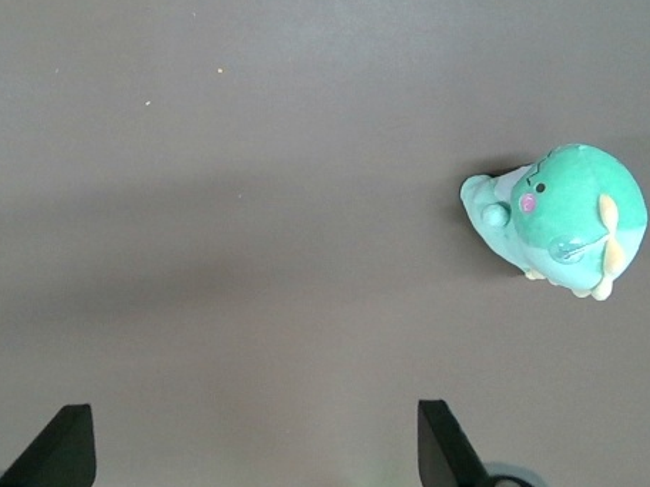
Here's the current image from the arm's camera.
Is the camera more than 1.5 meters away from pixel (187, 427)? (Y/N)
N
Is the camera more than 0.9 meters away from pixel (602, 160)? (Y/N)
N
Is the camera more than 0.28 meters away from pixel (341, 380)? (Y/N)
Y
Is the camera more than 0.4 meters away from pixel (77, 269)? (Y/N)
Y
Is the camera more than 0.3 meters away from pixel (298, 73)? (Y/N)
Y
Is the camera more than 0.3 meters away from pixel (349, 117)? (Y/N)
Y
